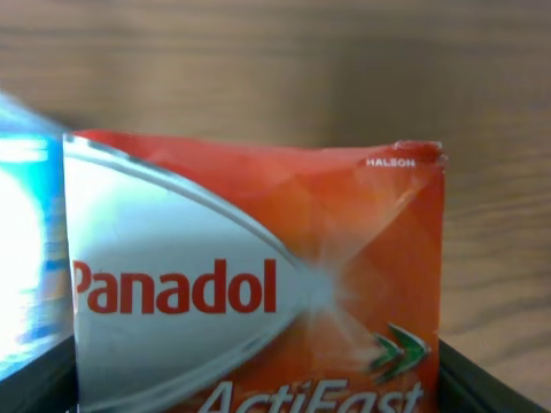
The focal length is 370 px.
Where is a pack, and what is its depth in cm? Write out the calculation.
Location: (256, 259)
Endpoints: (72, 271), (440, 271)
Size in pixels = 440 - 72 = 368 px
Physical size: about 6.3 cm
Depth = focal length * physical size / size in pixels = 370 * 6.3 / 368 = 6.3 cm
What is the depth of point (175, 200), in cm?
6.3
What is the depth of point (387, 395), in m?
0.064
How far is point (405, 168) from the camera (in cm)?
6.6
